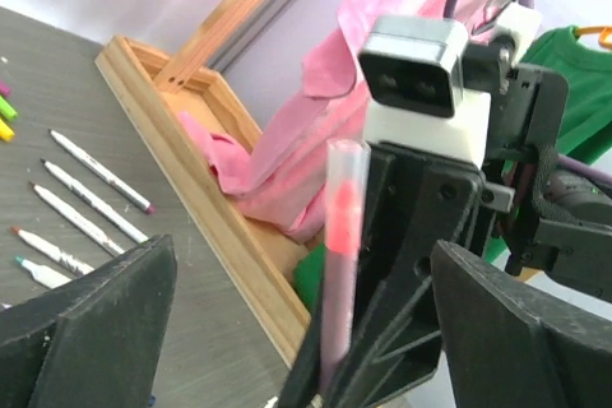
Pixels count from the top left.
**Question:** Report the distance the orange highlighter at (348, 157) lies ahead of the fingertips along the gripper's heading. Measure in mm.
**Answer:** 26 millimetres

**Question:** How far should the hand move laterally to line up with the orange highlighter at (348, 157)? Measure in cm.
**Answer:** Right by 1.4 centimetres

